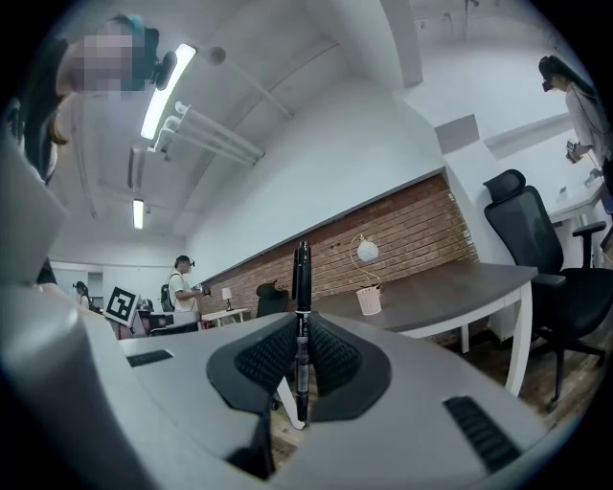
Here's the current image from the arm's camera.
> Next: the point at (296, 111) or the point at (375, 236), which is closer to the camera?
the point at (375, 236)
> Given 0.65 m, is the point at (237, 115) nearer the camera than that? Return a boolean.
false
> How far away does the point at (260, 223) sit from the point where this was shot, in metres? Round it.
1.8 m
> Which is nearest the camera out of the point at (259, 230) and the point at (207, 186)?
the point at (259, 230)
